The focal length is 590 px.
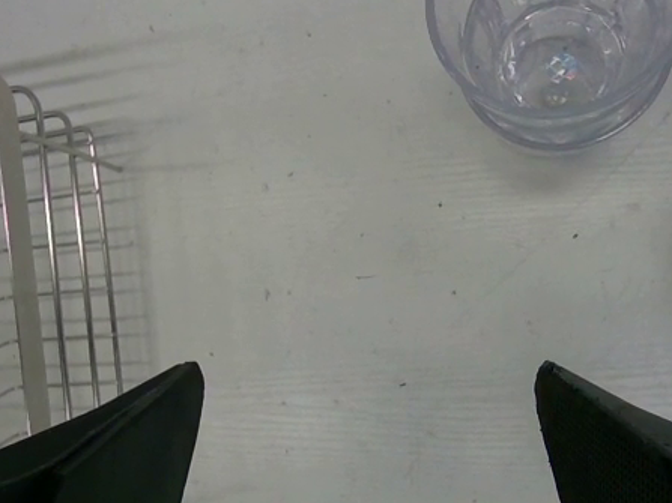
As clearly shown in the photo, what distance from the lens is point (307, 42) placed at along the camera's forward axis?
1.162 ft

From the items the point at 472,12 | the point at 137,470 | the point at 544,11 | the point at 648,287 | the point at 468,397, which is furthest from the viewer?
the point at 468,397

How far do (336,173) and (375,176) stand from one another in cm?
2.4

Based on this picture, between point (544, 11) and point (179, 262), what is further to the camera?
point (179, 262)

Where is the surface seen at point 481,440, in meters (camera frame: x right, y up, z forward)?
(0.082, -0.107, 0.323)

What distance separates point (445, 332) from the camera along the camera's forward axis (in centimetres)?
32.9

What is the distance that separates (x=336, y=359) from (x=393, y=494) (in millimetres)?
86

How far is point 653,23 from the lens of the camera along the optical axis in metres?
0.201

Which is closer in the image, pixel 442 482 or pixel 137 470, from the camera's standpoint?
pixel 137 470

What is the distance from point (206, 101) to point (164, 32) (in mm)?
54

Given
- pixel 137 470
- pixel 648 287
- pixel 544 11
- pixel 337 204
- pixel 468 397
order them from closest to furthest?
pixel 137 470 → pixel 544 11 → pixel 648 287 → pixel 468 397 → pixel 337 204

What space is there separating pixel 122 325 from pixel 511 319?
0.250 m

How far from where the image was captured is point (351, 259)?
34.6cm

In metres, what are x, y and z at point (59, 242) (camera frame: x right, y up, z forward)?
(-0.188, 0.006, 0.412)

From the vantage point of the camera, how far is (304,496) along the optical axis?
0.357 m

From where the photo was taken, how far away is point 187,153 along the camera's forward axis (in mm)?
380

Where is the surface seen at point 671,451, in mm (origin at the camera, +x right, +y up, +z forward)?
(50, -30, 84)

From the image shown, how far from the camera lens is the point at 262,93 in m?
0.363

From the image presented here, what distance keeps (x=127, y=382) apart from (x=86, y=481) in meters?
0.326

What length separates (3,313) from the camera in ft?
1.404

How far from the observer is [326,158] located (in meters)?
0.351

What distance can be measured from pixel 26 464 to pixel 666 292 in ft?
0.981

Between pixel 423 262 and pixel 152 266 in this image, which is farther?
pixel 152 266
